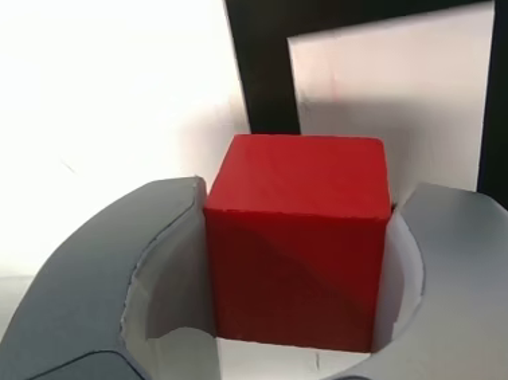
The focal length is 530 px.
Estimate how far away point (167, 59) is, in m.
0.18
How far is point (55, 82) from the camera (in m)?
0.19
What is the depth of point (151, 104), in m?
0.19
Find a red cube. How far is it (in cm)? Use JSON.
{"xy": [297, 210], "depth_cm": 10.7}
